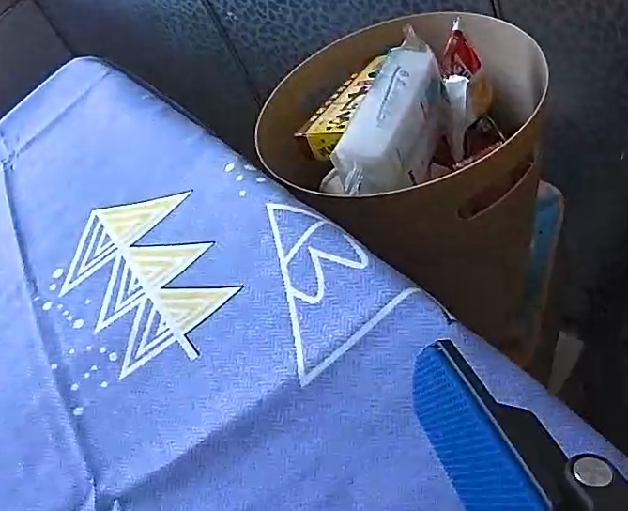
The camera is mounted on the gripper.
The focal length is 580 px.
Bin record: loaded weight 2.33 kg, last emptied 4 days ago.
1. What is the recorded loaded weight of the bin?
2.33 kg
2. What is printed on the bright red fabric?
The fabric is bluish-purple, with tree and mountain-like designs.
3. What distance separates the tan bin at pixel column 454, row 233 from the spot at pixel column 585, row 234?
401 mm
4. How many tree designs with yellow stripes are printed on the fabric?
Just one
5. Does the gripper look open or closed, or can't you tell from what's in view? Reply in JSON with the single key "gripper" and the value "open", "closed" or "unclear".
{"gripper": "unclear"}
